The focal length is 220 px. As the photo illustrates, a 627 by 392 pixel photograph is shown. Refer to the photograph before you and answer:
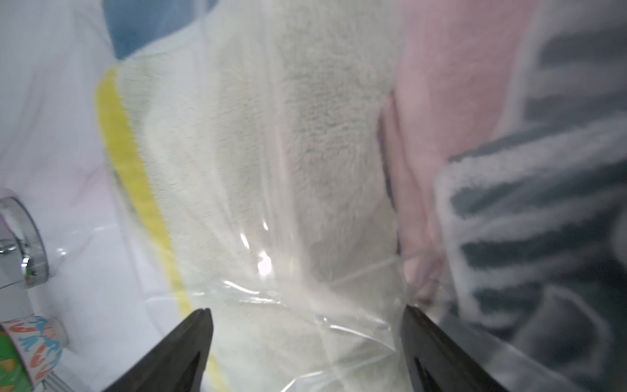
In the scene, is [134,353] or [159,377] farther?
[134,353]

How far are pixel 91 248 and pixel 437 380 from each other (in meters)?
0.370

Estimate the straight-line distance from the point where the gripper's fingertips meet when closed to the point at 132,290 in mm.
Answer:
262

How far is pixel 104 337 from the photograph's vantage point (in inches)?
12.22

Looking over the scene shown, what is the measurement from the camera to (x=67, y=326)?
1.179 ft

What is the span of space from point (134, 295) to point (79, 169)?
0.146 meters

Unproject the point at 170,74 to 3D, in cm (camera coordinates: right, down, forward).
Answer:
(-7.1, -6.0, 11.5)

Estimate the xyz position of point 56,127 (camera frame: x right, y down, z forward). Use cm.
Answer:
(-28.3, -7.2, 24.8)

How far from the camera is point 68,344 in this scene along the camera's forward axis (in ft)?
1.226

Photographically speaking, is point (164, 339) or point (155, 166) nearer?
point (164, 339)

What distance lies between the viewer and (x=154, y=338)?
256 mm

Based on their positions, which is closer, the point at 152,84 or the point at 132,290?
the point at 152,84

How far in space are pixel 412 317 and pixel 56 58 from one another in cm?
36.5

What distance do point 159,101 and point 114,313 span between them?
30.3 cm

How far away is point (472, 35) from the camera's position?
8.5cm

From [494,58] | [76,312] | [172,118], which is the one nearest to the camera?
[494,58]

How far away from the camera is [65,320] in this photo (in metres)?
0.357

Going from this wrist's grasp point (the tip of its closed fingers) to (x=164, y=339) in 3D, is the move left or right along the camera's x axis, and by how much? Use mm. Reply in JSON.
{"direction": "left", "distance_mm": 49}

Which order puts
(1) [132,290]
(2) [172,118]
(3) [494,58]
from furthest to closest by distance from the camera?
(1) [132,290] → (2) [172,118] → (3) [494,58]

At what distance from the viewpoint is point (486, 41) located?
0.277 feet

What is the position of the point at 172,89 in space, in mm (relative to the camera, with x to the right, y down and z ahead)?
(-71, -52, 116)

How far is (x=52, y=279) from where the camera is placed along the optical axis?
13.55 inches

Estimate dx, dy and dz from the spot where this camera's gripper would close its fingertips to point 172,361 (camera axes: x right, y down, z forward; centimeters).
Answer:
(-4.4, -0.1, -2.4)

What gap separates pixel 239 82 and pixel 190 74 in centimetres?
3.2

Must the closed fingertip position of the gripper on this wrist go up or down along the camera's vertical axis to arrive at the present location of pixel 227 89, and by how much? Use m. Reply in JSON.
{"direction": "up", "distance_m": 0.098}

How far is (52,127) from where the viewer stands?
25.1 centimetres

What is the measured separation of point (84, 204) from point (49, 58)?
0.145 m
